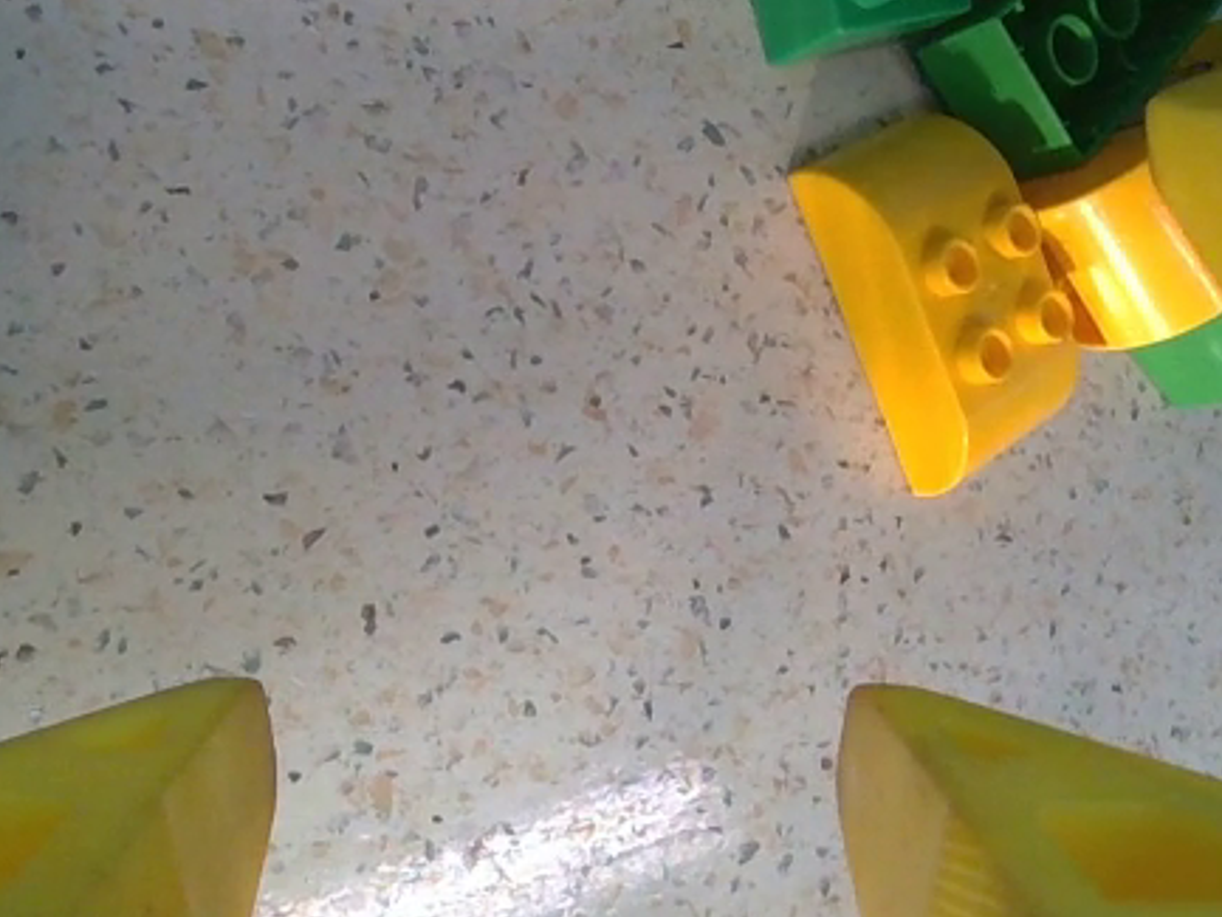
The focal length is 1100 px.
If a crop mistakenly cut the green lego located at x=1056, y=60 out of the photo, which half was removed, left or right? right
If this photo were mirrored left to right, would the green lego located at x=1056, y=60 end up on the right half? no
